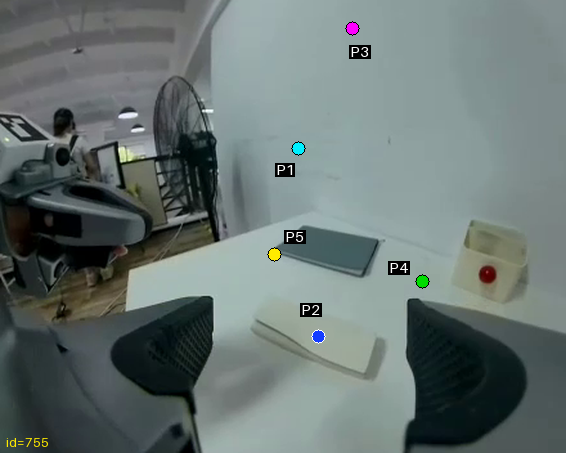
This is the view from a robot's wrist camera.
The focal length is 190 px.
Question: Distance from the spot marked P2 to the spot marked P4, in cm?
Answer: The spot marked P4 and the spot marked P2 are 23.9 cm apart.

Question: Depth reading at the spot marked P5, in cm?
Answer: The camera sees the spot marked P5 at a depth of 47.1 cm.

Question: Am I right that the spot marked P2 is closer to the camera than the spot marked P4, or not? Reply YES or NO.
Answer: YES

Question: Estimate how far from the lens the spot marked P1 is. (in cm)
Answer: The photo places the spot marked P1 at a depth of 70.8 cm.

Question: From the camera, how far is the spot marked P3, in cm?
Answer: From the viewpoint of this photo, the spot marked P3 is 36.2 cm away.

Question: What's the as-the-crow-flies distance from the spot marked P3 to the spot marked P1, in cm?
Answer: The distance separating the spot marked P3 and the spot marked P1 is roughly 44.5 cm.

